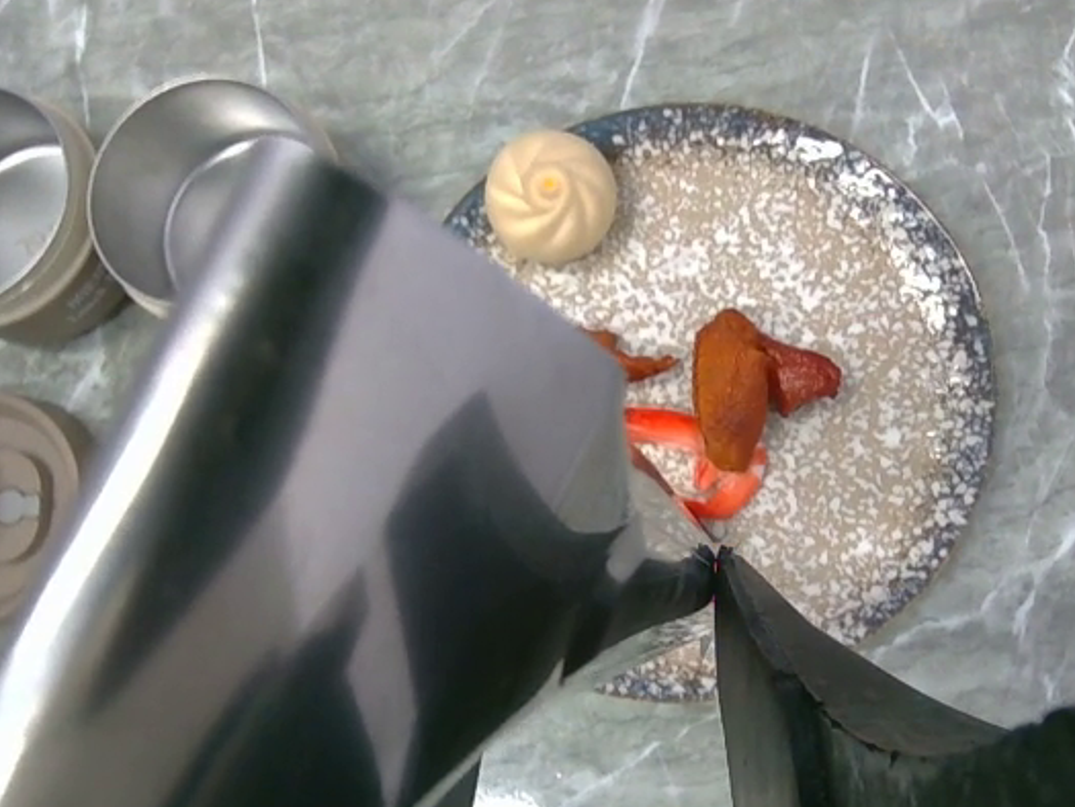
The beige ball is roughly 0.057 m across.
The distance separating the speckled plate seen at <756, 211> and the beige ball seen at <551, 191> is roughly 0.099 m.
